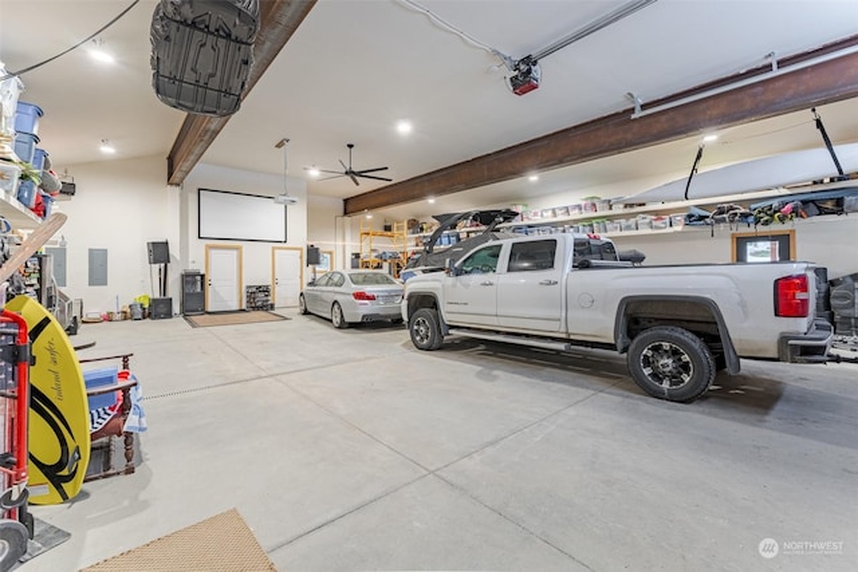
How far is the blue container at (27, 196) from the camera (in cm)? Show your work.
Edges: (31, 180), (26, 207)
Actual span: about 21.6 cm
Span in the image = sqrt((31 - 26)^2 + (207 - 180)^2) = 27 px
Focal length: about 360 px
Distance = focal length * actual span / span in the image = 360 * 21.6 / 27 = 288.0 cm
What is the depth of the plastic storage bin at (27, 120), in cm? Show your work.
Edges: (31, 103), (25, 133)
Actual span: about 25.6 cm
Span in the image = sqrt((31 - 25)^2 + (133 - 103)^2) = 31 px
Distance = focal length * actual span / span in the image = 360 * 25.6 / 31 = 297.3 cm
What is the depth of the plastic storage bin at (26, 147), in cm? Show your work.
Edges: (26, 133), (26, 162)
Actual span: about 24.6 cm
Span in the image = 162 - 133 = 29 px
Distance = focal length * actual span / span in the image = 360 * 24.6 / 29 = 305.4 cm
